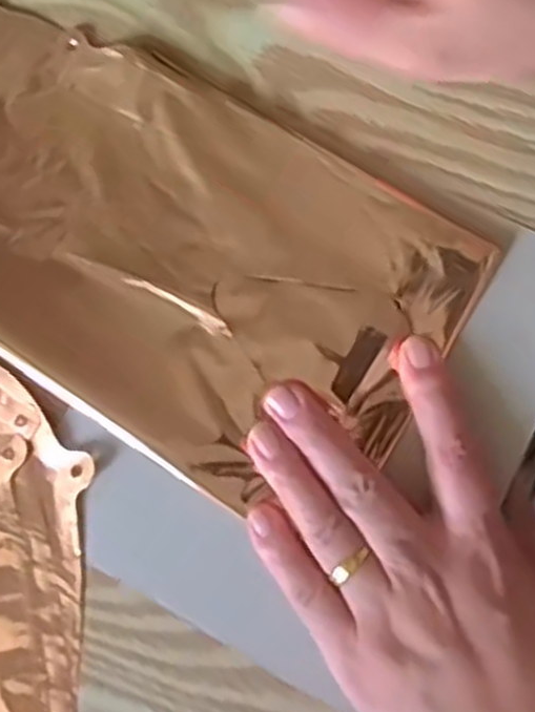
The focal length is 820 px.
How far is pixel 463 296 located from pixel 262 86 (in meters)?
0.124

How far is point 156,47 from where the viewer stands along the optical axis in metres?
0.342

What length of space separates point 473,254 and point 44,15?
216 mm

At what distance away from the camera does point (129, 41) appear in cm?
34.7

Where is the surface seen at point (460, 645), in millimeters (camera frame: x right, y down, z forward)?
(64, 92, 287)

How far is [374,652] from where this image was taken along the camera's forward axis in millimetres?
294

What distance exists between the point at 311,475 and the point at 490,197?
13.2 cm

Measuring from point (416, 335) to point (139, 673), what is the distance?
0.161 meters

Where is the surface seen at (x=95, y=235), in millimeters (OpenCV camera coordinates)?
(-71, -51, 337)

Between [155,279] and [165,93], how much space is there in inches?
3.16

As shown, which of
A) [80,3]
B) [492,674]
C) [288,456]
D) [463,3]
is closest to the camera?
[463,3]

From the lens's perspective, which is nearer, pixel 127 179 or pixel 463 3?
pixel 463 3

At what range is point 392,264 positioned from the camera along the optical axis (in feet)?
1.066

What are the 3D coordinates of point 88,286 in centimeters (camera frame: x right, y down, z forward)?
(-7.2, -3.0, 33.6)

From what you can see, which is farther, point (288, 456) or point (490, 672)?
point (288, 456)

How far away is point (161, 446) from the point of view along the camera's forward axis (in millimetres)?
328

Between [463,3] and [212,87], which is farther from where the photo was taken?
[212,87]

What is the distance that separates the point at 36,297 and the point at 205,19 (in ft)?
0.460

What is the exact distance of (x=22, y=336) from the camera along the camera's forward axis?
333 millimetres

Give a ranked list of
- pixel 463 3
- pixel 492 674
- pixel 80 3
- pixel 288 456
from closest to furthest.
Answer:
pixel 463 3 < pixel 492 674 < pixel 288 456 < pixel 80 3

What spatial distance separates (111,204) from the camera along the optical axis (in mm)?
338

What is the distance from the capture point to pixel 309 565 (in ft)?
1.018

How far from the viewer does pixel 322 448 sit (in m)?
0.313
